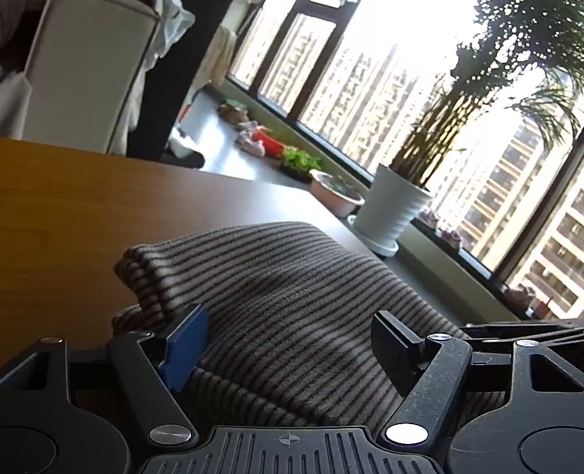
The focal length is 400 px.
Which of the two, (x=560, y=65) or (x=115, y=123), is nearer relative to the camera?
(x=115, y=123)

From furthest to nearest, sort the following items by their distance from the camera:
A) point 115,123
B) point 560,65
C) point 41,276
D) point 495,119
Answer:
point 495,119 → point 560,65 → point 115,123 → point 41,276

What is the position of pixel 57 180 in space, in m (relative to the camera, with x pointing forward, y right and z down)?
(0.264, -0.177, -0.041)

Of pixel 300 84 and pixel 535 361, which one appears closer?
pixel 535 361

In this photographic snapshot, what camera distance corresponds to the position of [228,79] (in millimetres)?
3792

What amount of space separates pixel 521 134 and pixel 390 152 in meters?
0.92

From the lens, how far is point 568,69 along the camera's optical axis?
148.0cm

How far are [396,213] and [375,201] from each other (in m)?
0.12

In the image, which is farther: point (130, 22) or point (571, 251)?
point (571, 251)

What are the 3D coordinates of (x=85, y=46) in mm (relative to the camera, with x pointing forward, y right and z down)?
(639, -400, -364)

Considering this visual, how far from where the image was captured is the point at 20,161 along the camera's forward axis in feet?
0.84

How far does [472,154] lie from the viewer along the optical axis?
2.04 m

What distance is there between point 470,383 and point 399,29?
2.86 m

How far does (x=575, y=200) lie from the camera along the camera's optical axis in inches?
64.65

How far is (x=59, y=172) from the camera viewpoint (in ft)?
0.90

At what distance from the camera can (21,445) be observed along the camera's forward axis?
5.0cm

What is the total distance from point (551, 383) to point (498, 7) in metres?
2.23

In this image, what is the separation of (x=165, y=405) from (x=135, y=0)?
2.745 ft

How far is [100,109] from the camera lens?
0.74 m

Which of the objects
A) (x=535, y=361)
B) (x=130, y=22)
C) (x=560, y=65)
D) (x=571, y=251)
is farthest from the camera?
(x=571, y=251)

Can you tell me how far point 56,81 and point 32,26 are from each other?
0.15m

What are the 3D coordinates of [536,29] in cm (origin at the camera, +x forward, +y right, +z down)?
(151.3, 121.1, -100.5)

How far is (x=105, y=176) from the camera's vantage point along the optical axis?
307mm
